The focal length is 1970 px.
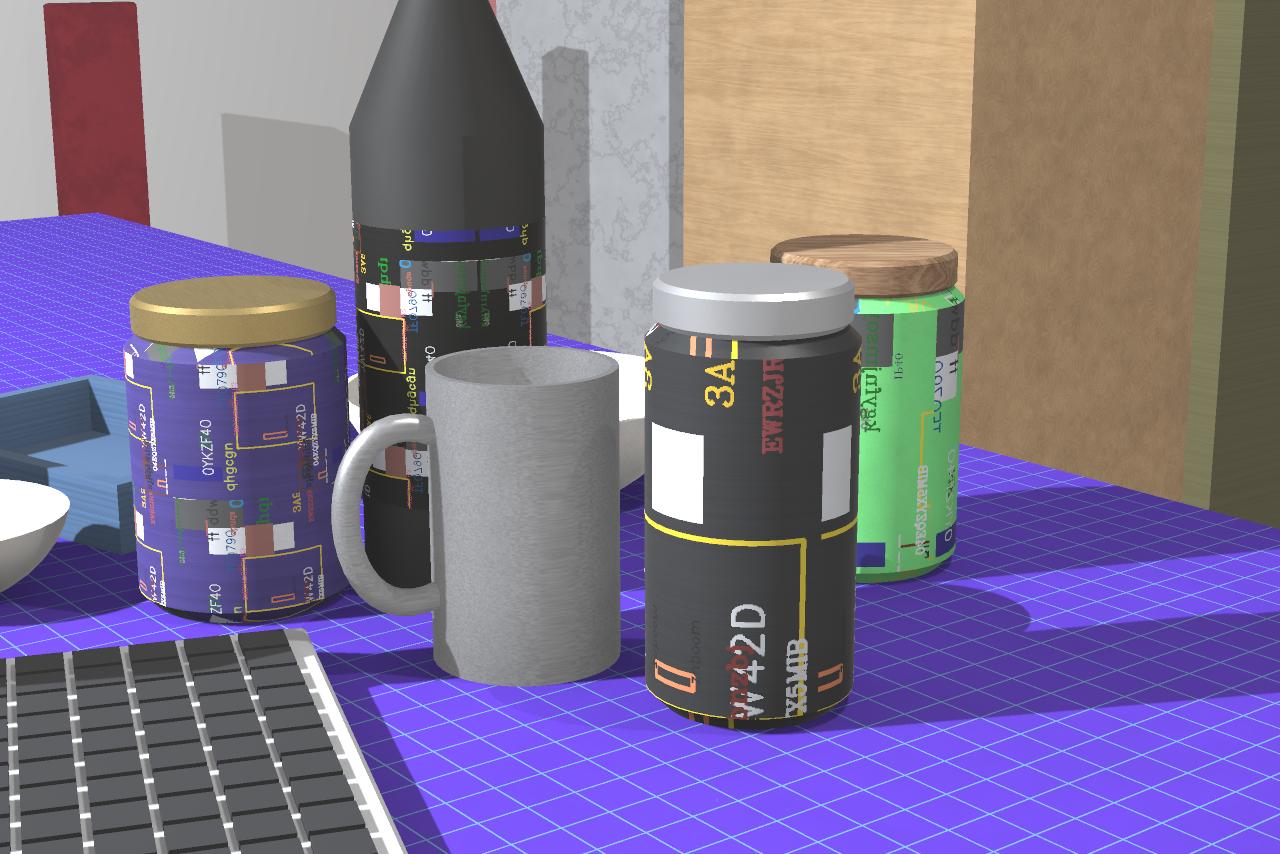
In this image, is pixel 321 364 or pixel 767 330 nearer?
pixel 767 330

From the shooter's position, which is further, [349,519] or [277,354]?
[277,354]

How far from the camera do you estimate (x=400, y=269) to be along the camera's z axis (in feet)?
2.465

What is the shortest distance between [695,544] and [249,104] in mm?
3763

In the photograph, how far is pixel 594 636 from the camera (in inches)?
27.79

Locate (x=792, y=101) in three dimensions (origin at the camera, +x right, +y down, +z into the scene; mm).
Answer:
(194, -414, 2505)

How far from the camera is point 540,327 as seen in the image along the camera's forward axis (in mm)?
780

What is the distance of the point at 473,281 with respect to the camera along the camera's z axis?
0.751 meters

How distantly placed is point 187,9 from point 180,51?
3.45 inches

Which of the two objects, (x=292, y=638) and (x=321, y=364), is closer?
(x=292, y=638)

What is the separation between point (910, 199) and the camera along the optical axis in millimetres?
2366

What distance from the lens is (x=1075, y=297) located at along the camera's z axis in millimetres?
2443

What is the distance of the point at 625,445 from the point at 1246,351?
55.50 inches

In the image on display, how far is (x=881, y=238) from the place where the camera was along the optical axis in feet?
2.738

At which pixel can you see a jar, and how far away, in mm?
[236,445], 741 mm

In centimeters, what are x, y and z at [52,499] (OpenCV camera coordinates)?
(-24.5, 3.0, 82.2)

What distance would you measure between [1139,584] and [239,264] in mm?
969

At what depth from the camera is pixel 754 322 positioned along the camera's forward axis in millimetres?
624
